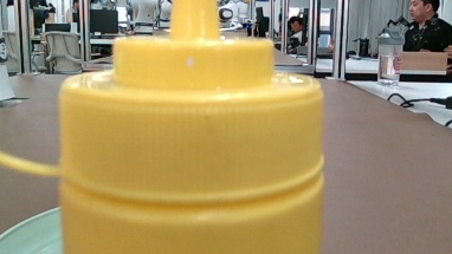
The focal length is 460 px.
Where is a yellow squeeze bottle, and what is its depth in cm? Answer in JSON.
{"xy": [192, 145], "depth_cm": 8.5}
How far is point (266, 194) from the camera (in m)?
0.090
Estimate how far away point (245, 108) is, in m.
0.086
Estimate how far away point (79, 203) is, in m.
0.094
